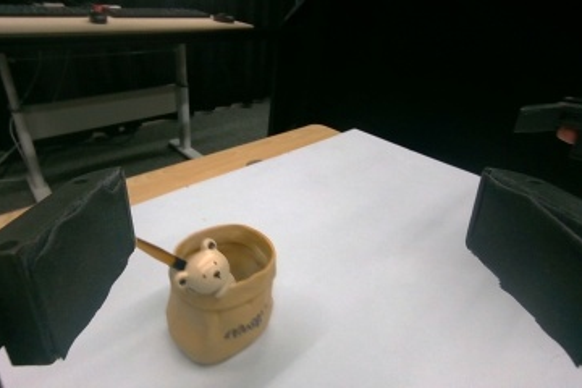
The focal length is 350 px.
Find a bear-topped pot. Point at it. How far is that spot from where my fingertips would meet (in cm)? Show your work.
Where the fingertips would meet: pixel (305, 200), depth ~ 11.2 cm
Bear-topped pot: pixel (219, 320), depth ~ 24.3 cm
Ahead = object depth - fingertip depth = 24.3 - 11.2 = 13.1 cm
Right of the fingertips ~ -4.8 cm
Down from the fingertips ~ 8.6 cm
Distance = sqrt(ahead**2 + right**2 + down**2) = sqrt(13.1**2 + (-4.8)**2 + 8.6**2) = 16.4 cm
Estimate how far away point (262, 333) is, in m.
0.295
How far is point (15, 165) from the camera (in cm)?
175.9
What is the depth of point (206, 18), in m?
1.484
